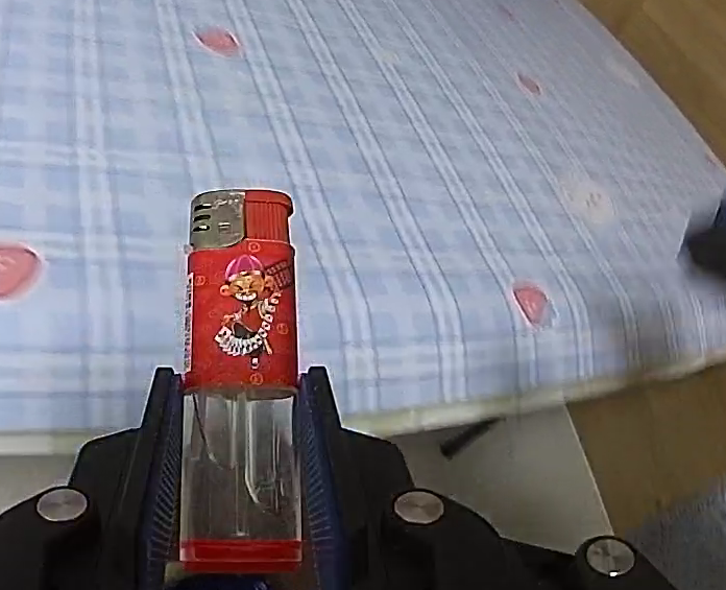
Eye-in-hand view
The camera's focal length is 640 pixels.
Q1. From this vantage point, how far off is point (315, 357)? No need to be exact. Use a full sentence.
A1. In camera coordinates, point (315, 357) has a depth of 25 cm.

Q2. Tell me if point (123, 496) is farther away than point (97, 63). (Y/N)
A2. N

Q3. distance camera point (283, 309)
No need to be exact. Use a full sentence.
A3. Point (283, 309) has a depth from the camera of 13 cm.

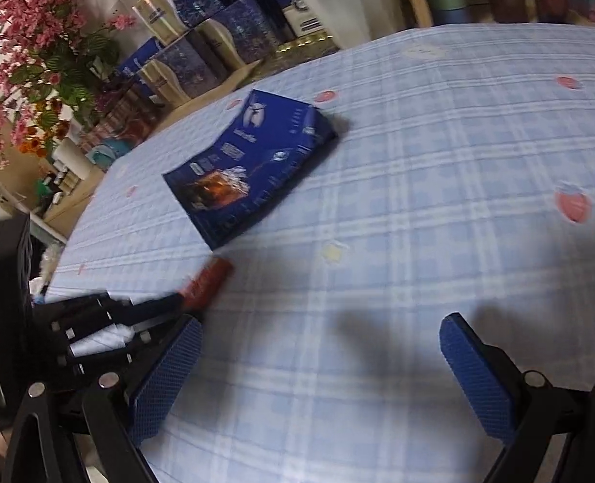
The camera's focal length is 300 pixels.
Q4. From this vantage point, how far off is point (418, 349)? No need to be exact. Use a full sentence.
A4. In camera coordinates, point (418, 349) has a depth of 13 cm.

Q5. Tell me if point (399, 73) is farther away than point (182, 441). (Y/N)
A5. Y

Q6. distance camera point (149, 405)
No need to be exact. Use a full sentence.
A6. Point (149, 405) has a depth from the camera of 7 cm.

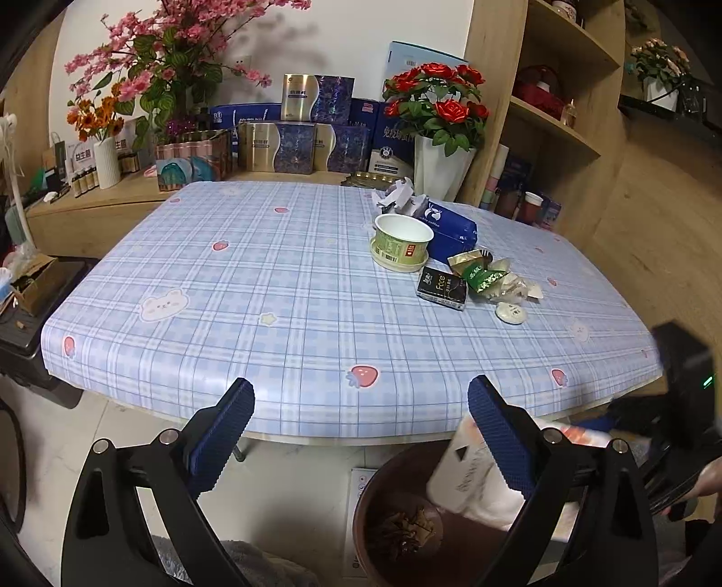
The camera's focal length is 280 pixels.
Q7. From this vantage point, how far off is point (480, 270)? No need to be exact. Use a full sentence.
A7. In camera coordinates, point (480, 270) has a depth of 35 cm.

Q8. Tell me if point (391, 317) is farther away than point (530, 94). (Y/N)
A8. N

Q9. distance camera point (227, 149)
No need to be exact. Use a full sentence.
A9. Point (227, 149) has a depth from the camera of 68 cm.

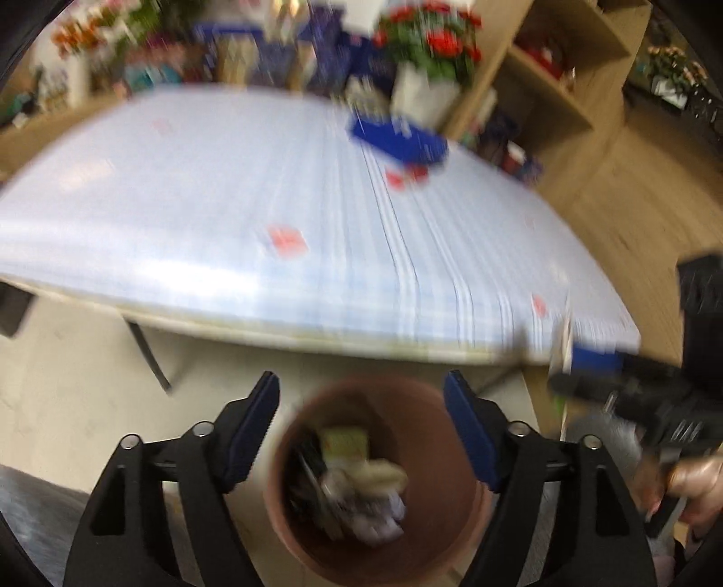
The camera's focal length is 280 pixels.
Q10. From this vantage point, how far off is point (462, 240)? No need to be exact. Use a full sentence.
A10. In camera coordinates, point (462, 240) has a depth of 27 cm.

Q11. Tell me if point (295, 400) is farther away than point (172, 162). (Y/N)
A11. Y

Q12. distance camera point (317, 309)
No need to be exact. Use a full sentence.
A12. Point (317, 309) has a depth from the camera of 17 cm.

